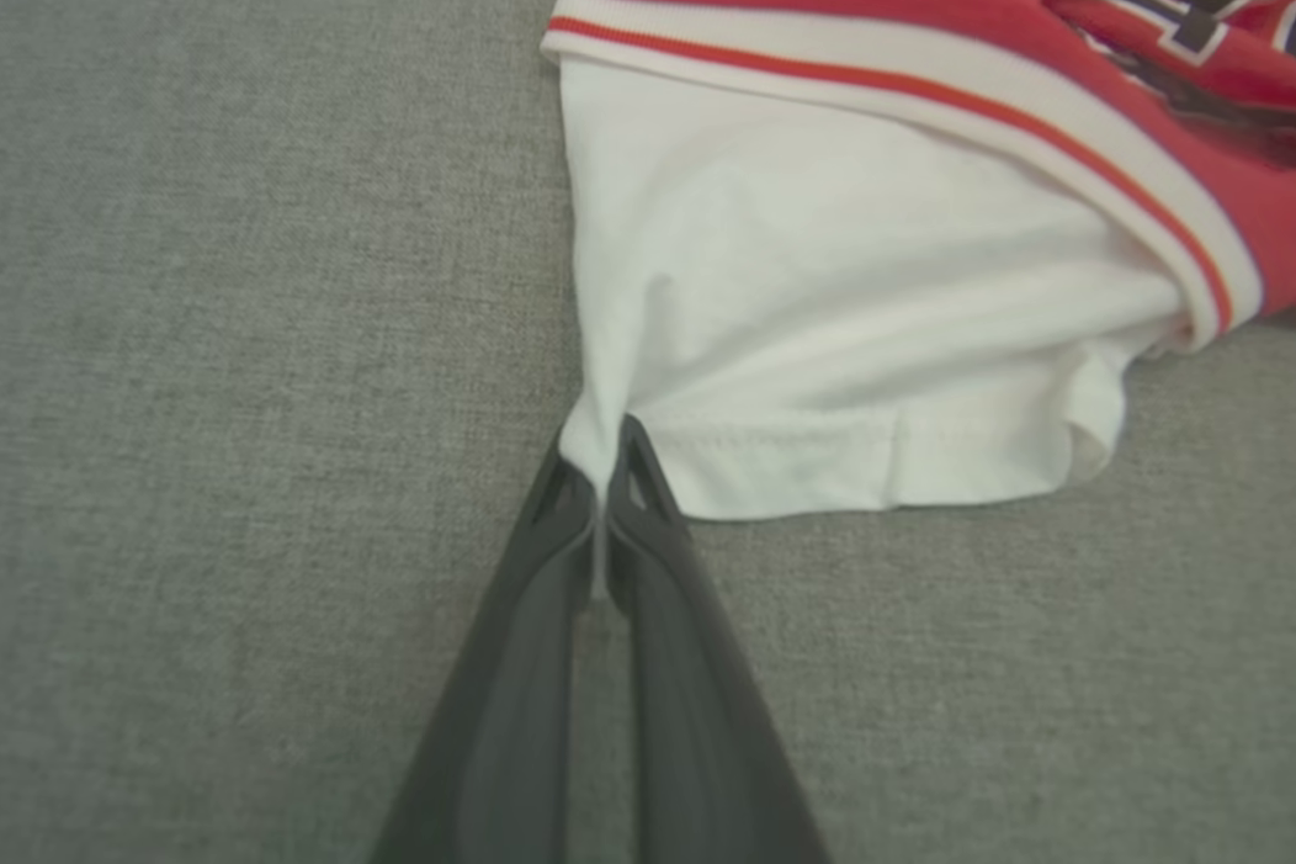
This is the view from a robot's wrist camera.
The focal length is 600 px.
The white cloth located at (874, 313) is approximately 4 inches in width.
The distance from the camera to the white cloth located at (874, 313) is 4 inches.
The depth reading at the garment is 4 inches.
